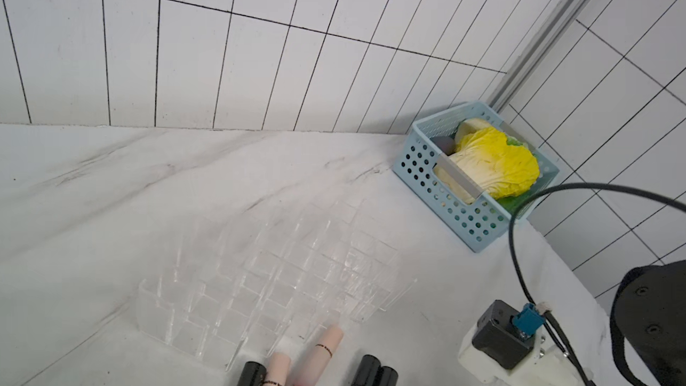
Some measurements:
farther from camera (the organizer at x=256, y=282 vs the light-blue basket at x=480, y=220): the light-blue basket
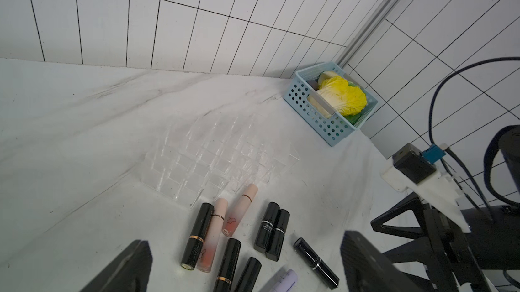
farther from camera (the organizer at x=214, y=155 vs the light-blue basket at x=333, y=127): the light-blue basket
